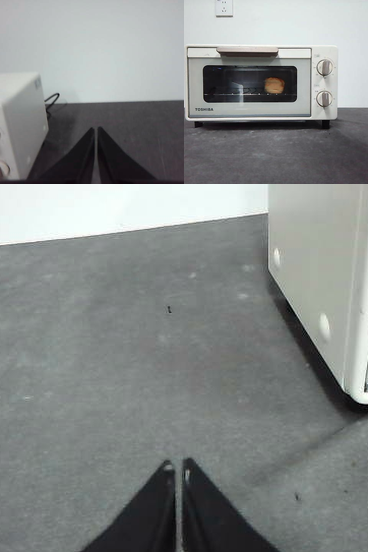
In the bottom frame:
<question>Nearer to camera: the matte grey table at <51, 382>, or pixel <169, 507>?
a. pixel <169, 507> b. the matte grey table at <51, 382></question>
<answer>a. pixel <169, 507></answer>
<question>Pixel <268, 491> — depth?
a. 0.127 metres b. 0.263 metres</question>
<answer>b. 0.263 metres</answer>
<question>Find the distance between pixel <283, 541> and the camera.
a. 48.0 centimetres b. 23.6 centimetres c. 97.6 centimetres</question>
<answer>b. 23.6 centimetres</answer>
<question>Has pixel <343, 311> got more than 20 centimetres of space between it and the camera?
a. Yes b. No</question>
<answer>a. Yes</answer>
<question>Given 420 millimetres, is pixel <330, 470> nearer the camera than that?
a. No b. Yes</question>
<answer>b. Yes</answer>
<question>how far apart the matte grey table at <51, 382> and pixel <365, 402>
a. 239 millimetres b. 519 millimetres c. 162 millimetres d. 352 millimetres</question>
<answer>a. 239 millimetres</answer>
